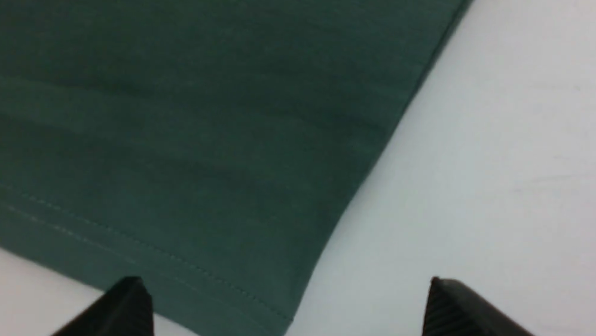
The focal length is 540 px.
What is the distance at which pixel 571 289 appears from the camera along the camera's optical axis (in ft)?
0.542

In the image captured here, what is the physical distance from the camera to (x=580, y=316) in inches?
6.62

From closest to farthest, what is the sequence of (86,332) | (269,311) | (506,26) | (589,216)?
(86,332), (506,26), (589,216), (269,311)

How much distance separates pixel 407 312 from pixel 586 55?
0.089 meters

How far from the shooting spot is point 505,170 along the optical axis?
15.4 centimetres

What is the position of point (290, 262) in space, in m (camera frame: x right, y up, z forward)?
(-0.002, -0.030, 0.172)

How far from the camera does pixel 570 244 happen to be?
0.160 metres

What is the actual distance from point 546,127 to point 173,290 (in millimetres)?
123

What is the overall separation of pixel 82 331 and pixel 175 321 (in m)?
0.096

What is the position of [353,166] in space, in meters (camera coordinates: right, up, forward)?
(0.016, 0.000, 0.158)

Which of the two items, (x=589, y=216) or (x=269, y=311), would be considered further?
(x=269, y=311)

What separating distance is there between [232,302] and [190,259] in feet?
0.068

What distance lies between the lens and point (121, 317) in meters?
0.095

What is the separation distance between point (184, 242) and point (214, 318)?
30 millimetres

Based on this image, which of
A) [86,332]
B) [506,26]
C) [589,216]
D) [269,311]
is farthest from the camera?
[269,311]

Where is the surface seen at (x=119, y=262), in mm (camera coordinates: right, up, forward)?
(-57, -30, 171)

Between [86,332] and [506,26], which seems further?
[506,26]

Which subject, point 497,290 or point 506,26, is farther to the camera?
point 497,290

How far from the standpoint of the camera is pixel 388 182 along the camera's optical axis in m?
0.158

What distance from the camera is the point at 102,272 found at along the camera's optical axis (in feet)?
0.565

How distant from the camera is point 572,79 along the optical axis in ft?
0.465

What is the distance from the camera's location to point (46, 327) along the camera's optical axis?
0.569ft

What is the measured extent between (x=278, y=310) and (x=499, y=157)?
84 mm
